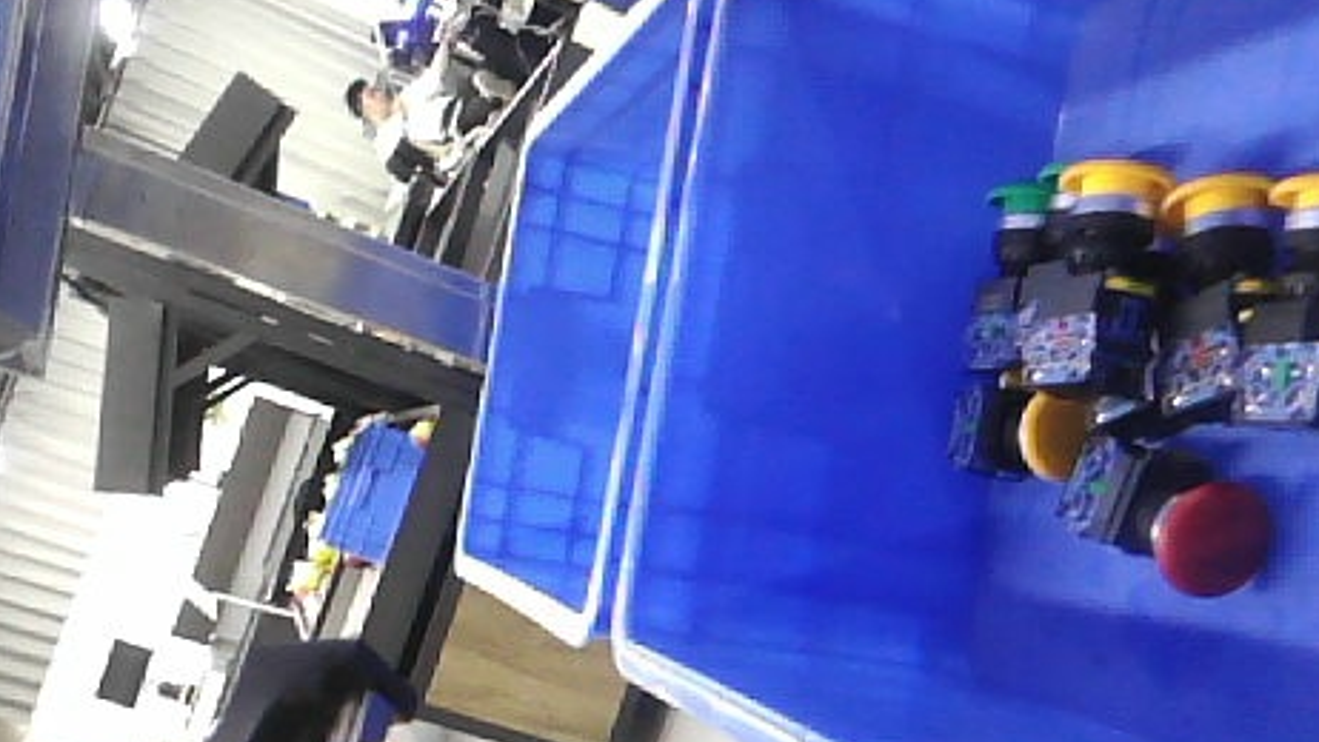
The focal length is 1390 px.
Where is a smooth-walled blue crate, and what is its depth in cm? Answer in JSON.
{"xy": [606, 152], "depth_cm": 95.4}
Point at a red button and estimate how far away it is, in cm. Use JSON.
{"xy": [1217, 532], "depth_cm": 44.4}
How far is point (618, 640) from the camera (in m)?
0.571
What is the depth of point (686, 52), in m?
0.596
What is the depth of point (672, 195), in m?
0.590
